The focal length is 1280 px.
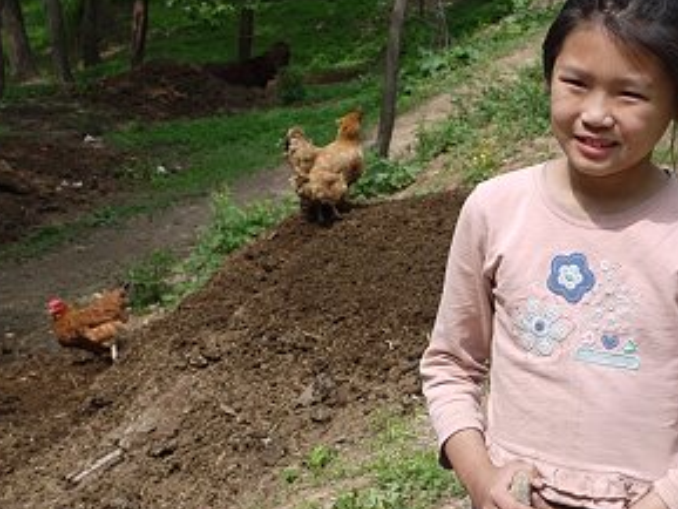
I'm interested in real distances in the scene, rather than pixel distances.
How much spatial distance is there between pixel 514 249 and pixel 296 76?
1530 centimetres

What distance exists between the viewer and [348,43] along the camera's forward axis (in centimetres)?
2184

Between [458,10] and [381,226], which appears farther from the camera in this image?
[458,10]

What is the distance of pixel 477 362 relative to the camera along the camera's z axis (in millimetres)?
2384

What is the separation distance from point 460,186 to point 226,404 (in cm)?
261

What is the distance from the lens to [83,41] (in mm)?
20359

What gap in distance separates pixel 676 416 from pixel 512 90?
8027 millimetres

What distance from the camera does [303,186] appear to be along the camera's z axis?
23.4 feet

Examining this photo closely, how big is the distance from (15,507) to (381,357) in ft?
5.35

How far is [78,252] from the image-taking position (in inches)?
395

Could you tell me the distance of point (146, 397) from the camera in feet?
19.6

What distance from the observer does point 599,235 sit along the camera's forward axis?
213 centimetres

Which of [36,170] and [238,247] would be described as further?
[36,170]

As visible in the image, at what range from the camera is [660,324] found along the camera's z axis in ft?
6.86

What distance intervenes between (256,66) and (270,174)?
685cm

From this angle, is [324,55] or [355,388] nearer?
[355,388]

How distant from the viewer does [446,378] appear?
7.77 feet

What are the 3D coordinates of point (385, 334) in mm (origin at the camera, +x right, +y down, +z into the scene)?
(215, 360, 5850)

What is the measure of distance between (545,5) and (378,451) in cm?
1175

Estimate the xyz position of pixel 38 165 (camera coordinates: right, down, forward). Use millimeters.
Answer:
(-2796, -842, 12216)

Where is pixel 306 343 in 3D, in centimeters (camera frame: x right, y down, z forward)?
(-15, 41, 594)

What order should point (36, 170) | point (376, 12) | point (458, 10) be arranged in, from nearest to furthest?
point (36, 170), point (458, 10), point (376, 12)

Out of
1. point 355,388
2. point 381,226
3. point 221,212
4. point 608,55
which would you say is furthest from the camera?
point 221,212
